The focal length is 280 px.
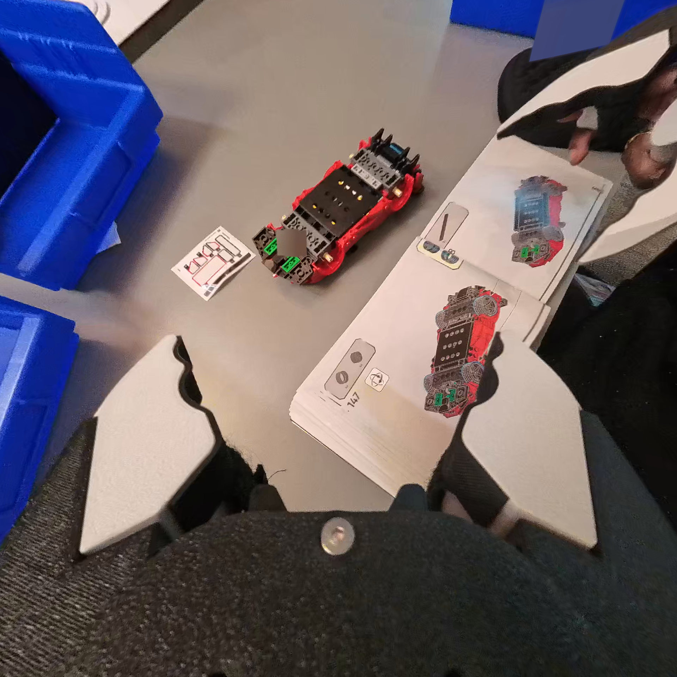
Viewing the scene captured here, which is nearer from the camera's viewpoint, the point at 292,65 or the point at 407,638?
the point at 407,638

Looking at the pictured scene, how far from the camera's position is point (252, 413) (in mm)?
242

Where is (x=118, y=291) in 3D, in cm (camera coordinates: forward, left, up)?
(27.5, 21.3, 4.6)

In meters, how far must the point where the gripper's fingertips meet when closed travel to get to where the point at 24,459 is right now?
0.25

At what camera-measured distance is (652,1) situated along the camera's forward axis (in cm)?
27.9

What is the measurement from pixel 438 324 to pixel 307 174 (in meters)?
0.21

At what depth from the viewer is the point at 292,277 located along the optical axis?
0.25 m

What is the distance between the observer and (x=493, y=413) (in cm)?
7.7

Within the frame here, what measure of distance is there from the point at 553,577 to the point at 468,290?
0.22m

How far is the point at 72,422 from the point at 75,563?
26.7cm

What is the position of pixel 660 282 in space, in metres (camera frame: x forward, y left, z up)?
(0.290, -0.330, 0.057)

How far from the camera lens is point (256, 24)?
368 millimetres

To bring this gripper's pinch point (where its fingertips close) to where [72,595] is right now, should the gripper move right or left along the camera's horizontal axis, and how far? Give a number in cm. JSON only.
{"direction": "left", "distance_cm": 4.4}

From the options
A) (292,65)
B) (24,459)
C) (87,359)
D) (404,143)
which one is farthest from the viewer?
(292,65)

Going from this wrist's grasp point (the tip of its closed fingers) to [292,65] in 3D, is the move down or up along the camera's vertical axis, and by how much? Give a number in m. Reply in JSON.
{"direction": "up", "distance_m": 0.324}

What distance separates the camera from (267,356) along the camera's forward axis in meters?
0.25

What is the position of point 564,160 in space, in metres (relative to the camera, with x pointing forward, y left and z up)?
(0.297, -0.237, 0.186)

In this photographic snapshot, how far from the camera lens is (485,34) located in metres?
0.35

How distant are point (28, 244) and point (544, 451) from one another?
0.44 meters

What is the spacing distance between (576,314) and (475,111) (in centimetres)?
25.3

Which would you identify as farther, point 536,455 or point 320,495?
point 320,495

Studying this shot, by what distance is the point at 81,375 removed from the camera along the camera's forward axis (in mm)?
254

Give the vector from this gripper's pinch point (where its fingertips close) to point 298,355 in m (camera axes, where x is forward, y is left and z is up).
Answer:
(0.109, 0.035, -0.024)

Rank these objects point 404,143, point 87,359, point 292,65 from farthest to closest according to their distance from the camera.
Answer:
point 292,65 → point 404,143 → point 87,359

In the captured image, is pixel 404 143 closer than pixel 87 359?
No

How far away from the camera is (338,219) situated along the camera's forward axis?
0.25m

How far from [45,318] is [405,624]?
0.927 feet
